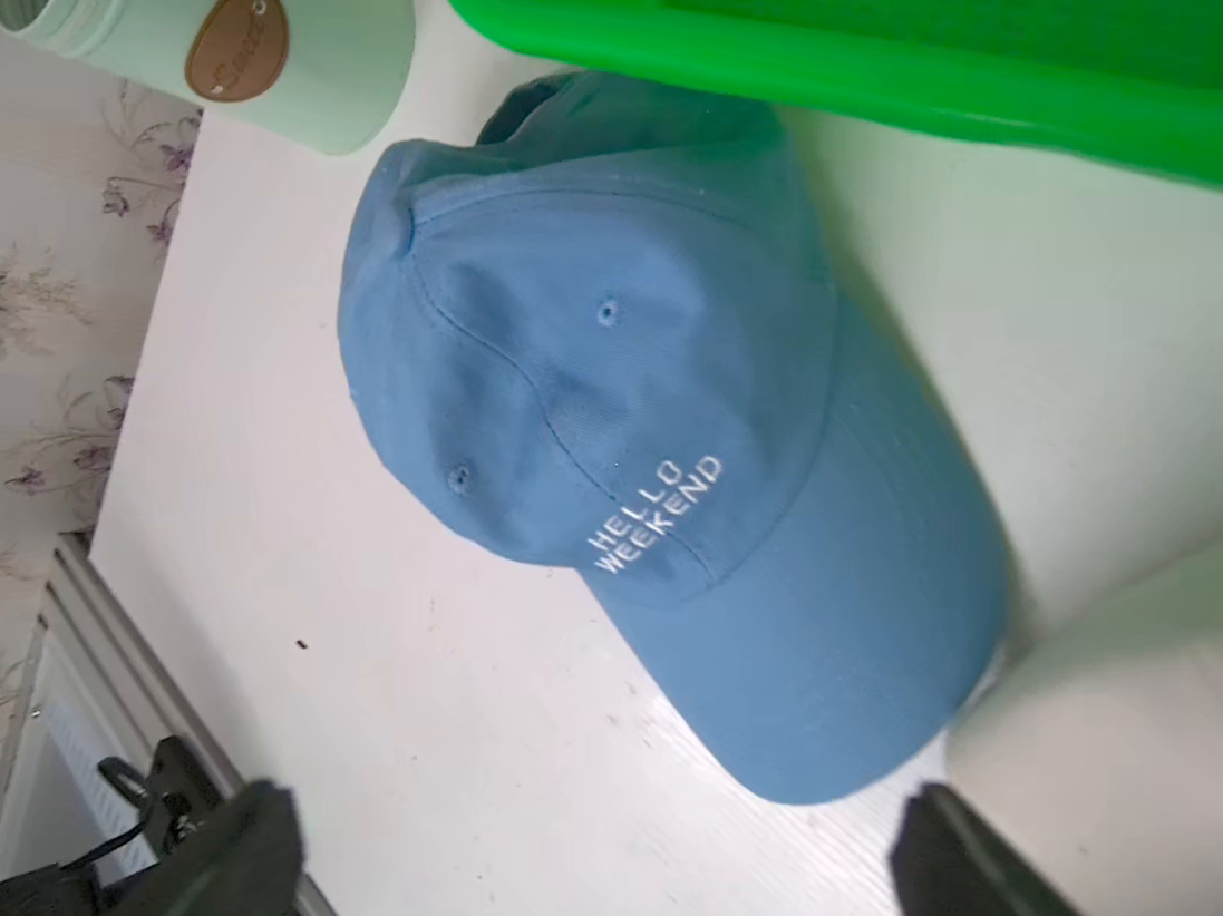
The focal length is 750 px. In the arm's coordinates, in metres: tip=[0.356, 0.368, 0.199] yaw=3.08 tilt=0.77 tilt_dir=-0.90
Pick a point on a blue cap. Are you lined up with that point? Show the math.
Blue cap: pixel (614, 379)
Going straight down, the gripper lands at: (868, 617)
Error right in the image ≈ -0.056 m
Error up in the image ≈ 0.065 m
Image right, in the arm's axes = (cos(yaw), sin(yaw)) = (cos(3.08), sin(3.08)) = (-0.998, 0.062)
Image up, in the arm's axes = (-sin(yaw), cos(yaw)) = (-0.062, -0.998)
Move = error right × image right + error up × image up = -0.056 × (-0.998, 0.062) + 0.065 × (-0.062, -0.998) = (0.052, -0.068) m
Target = tip + move = (0.356, 0.368) + (0.052, -0.068) = (0.408, 0.300) m
Distance to move = √(0.052² + (-0.068)²) = 0.086 m
Lined up (within 0.02 m)? 0.086 ≥ 0.02, so no
